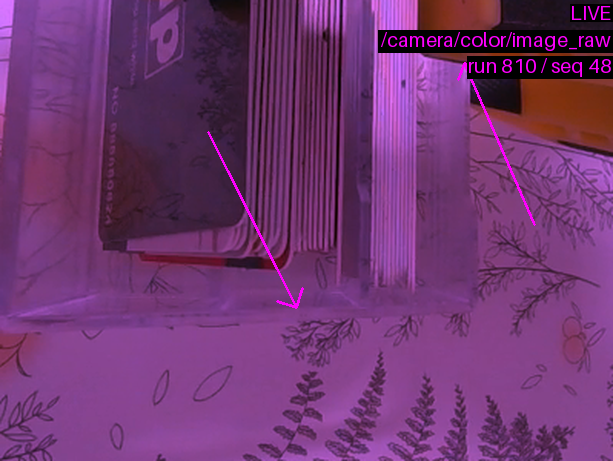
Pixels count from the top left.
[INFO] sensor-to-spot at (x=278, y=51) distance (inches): 3.6
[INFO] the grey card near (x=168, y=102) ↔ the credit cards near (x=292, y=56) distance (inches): 1.0
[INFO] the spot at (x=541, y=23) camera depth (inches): 4.1
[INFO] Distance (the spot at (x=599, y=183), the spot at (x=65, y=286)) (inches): 7.3
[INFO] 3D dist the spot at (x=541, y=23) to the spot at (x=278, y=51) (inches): 2.0
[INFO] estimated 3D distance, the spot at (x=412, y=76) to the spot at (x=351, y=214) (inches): 1.3
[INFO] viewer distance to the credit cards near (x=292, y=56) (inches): 3.6
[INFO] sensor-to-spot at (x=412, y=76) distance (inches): 5.0
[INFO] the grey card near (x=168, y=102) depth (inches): 4.1
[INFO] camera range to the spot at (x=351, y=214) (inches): 4.8
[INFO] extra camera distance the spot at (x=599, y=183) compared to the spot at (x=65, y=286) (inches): 2.8
